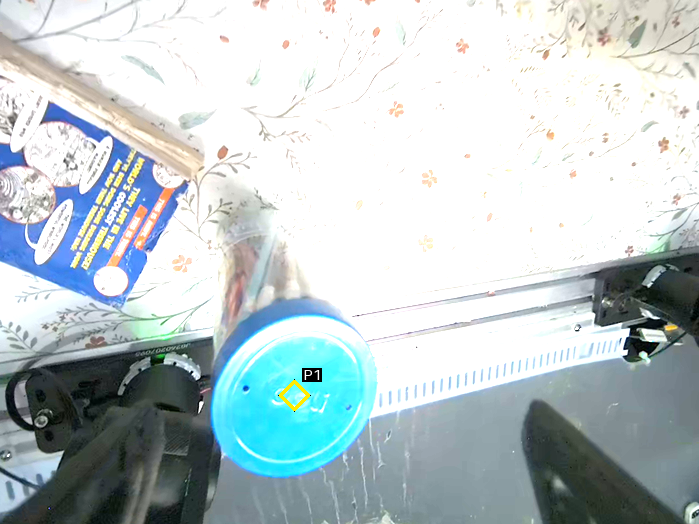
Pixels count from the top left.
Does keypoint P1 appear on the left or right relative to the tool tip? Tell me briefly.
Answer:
Left, that's it.
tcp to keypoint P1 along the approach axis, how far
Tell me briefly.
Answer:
Approx. 32 mm.
